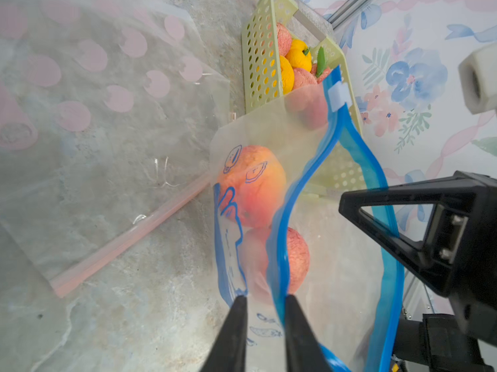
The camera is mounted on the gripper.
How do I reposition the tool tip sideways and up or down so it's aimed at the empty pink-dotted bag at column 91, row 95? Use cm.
15.5 centimeters to the left, 5.9 centimeters up
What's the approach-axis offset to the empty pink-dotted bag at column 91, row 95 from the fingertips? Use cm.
14.4 centimeters
